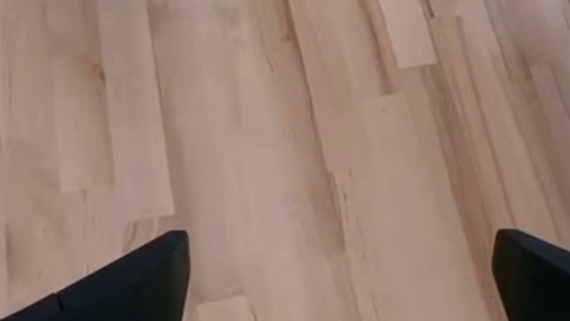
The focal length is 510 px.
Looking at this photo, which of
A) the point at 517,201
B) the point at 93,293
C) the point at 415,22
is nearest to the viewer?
the point at 93,293

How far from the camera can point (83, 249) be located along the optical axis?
1.384 feet

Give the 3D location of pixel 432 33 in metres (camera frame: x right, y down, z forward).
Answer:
(0.151, -0.129, 0.511)

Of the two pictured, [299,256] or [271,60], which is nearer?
[299,256]

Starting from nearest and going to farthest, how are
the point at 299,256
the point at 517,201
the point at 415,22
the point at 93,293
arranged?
the point at 93,293 → the point at 299,256 → the point at 517,201 → the point at 415,22

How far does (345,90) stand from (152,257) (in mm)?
411

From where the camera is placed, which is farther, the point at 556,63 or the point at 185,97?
the point at 556,63

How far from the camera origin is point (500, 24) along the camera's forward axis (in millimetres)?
522

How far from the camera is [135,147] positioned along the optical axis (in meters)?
0.451

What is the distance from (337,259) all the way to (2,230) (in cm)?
27.9

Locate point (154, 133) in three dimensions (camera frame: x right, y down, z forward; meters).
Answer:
(-0.116, -0.024, 0.456)

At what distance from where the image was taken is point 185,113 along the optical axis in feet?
1.522

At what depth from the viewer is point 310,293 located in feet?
1.402

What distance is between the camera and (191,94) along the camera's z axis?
47.0 centimetres

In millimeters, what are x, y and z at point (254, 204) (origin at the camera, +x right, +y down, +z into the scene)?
(-26, 38, 445)

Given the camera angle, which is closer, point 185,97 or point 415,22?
point 185,97

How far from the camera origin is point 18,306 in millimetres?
405

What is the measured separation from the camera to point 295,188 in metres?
0.452

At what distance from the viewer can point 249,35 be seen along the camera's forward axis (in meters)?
0.492

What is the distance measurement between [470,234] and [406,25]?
21.6 centimetres

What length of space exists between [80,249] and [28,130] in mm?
117

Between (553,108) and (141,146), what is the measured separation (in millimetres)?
400

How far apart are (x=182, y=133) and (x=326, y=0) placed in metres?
0.199
